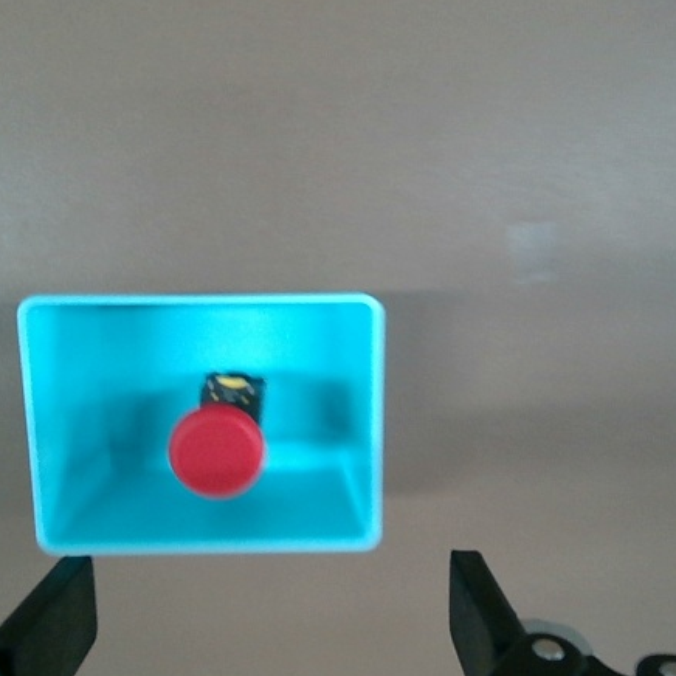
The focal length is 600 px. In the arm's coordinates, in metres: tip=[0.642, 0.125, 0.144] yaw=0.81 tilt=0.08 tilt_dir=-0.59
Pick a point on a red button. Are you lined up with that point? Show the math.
Red button: pixel (217, 442)
Where the gripper would land: (289, 412)
Offset right in the image ≈ -0.026 m
Offset up in the image ≈ 0.011 m (as if seen from straight overhead; perspective puts the point's pixel below the landing spot)
Image right, in the arm's axes = (cos(yaw), sin(yaw)) = (cos(0.81), sin(0.81)) = (0.689, 0.724)
Image up, in the arm's axes = (-sin(yaw), cos(yaw)) = (-0.724, 0.689)
Move = offset right * image right + offset up * image up = -0.026 * (0.689, 0.724) + 0.011 * (-0.724, 0.689) = (-0.026, -0.011) m
Goal = tip + move = (0.642, 0.125) + (-0.026, -0.011) = (0.616, 0.114) m
Distance to move = sqrt((-0.026)^2 + (-0.011)^2) = 0.028 m
Lined up (within 0.02 m)? 0.028 >= 0.02, so no
